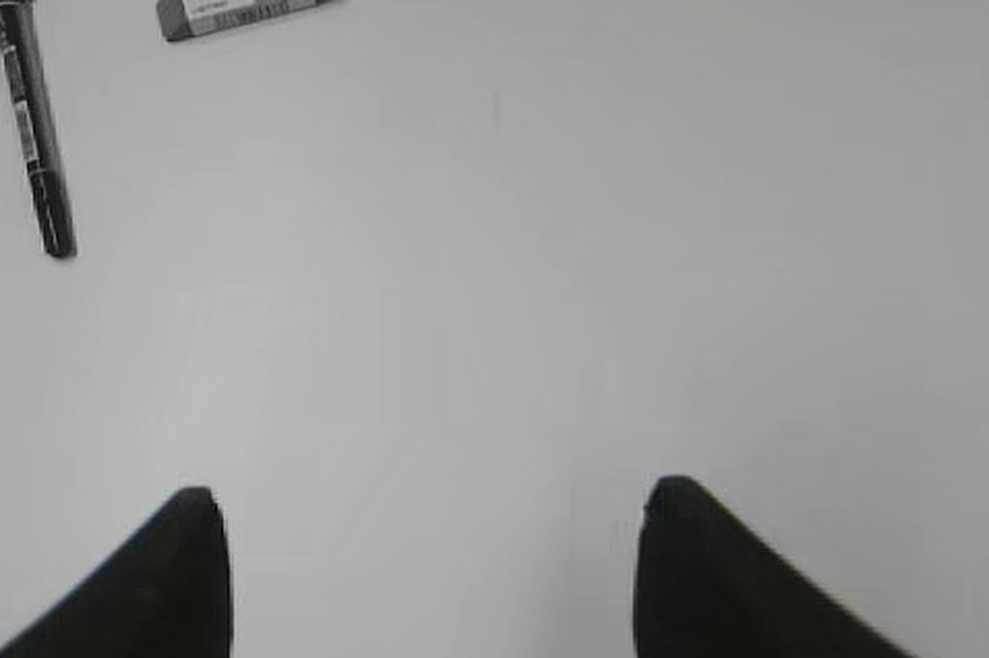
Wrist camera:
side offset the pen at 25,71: left 13.1 centimetres
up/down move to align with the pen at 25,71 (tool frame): up 1.8 centimetres
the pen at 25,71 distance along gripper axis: 25.0 centimetres
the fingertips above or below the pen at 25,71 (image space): below
